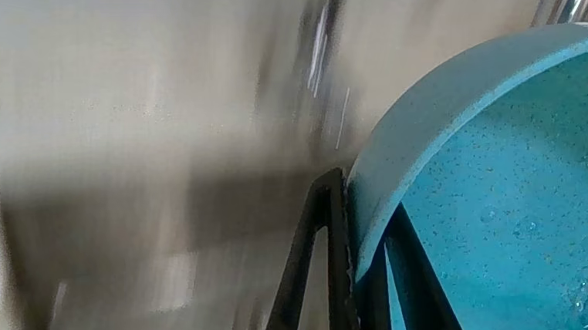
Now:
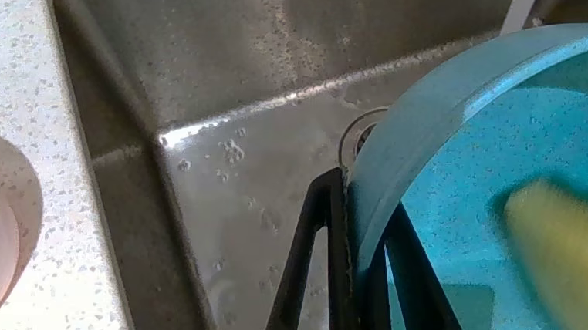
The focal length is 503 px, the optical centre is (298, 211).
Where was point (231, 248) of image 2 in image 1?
out of view
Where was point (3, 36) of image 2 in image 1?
out of view
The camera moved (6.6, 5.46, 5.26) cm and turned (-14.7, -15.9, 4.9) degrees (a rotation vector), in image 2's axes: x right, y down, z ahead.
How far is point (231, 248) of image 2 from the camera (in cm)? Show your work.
Same point in image 1: out of view, so can't triangulate
Depth ≈ 47.6 cm
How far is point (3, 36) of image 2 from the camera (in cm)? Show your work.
Same point in image 1: out of view, so can't triangulate
Depth ≈ 35.6 cm
